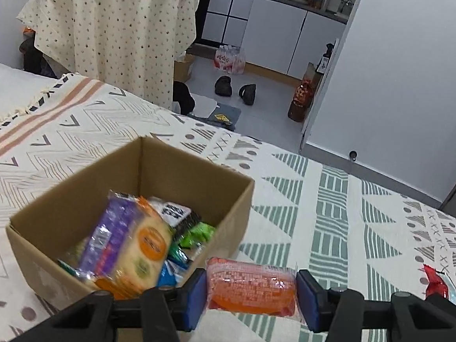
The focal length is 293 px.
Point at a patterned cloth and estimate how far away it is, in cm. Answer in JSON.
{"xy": [335, 211], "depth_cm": 46.2}
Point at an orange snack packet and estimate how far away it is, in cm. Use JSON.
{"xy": [251, 290], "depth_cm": 13.2}
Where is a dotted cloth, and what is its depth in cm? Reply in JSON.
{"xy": [110, 34], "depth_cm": 60.6}
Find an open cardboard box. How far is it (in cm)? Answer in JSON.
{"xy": [234, 215], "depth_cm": 25.9}
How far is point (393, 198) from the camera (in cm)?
53.1
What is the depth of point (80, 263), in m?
0.21
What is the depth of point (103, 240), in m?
0.24
